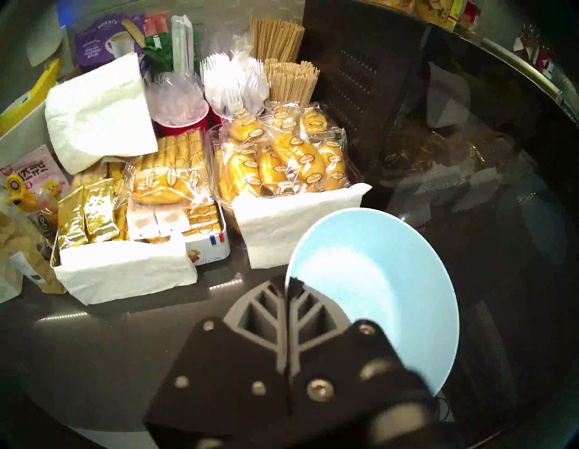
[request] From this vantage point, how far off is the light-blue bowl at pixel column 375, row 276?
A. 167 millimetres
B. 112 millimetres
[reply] A
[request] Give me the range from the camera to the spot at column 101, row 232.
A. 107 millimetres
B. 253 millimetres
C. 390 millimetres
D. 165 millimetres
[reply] B
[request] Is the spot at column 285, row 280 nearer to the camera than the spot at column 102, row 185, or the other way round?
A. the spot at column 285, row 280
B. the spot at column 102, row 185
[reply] A
